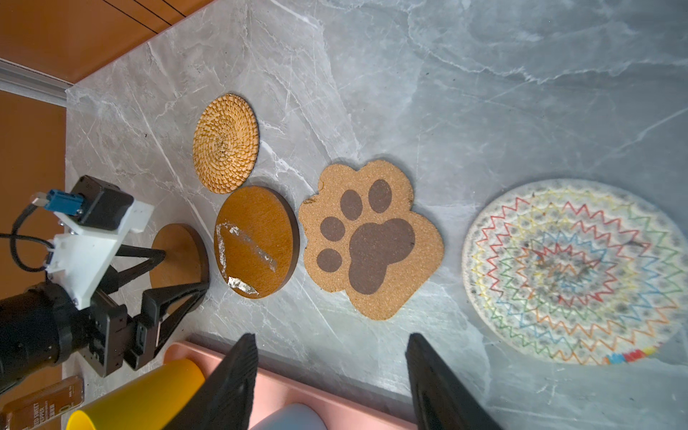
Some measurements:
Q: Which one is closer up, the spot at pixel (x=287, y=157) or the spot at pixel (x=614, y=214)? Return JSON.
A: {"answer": "spot at pixel (x=614, y=214)"}
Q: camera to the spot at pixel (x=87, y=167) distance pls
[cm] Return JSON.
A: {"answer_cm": 44.8}
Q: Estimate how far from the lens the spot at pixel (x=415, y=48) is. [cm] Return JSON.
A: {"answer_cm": 19.2}
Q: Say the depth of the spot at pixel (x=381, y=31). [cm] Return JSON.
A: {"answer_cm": 20.5}
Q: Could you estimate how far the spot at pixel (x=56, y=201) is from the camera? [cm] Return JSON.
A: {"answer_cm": 16.9}
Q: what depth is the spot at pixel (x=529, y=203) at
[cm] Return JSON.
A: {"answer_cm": 15.2}
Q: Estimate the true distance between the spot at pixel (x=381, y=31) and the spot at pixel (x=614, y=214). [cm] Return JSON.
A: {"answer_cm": 19.9}
